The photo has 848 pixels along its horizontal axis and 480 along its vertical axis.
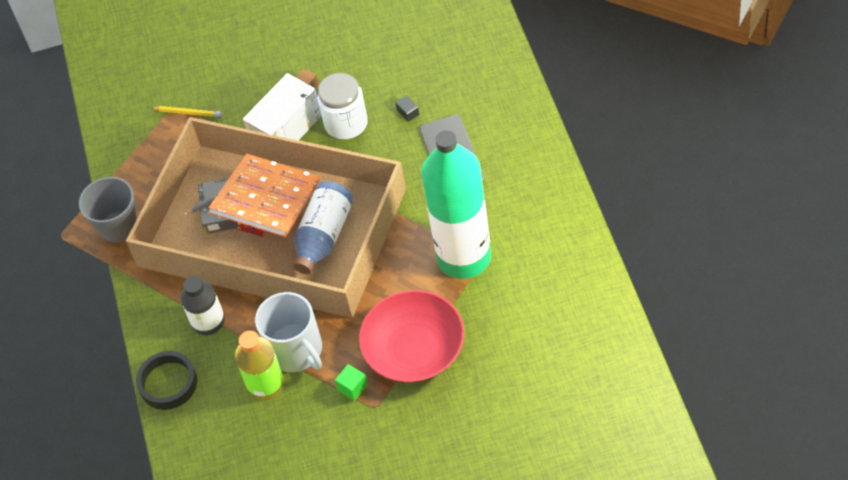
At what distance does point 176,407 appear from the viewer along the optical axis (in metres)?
2.556

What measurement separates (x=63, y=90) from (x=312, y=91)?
149.9 cm

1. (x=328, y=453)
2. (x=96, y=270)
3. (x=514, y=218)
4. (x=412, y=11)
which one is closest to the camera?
(x=328, y=453)

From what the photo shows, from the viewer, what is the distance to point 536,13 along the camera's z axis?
160.73 inches

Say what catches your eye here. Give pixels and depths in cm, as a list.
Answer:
- mug (290, 331): 260.6 cm
- jar (342, 106): 274.2 cm

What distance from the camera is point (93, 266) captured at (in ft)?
12.447

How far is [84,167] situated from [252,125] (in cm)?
130.6

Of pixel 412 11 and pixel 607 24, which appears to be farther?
pixel 607 24

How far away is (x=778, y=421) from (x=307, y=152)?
4.085ft

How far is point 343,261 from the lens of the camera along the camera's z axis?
2.671m

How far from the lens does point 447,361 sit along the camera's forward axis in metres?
2.526

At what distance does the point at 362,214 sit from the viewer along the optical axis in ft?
8.921

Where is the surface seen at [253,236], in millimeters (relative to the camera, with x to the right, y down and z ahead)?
(-281, -6, 2717)

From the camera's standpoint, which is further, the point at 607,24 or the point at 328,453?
the point at 607,24

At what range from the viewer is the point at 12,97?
13.478 ft

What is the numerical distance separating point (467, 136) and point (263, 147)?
344 mm

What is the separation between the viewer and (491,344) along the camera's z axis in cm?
256.1

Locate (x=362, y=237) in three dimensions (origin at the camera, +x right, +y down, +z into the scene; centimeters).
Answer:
(-10.0, -0.4, 269.3)
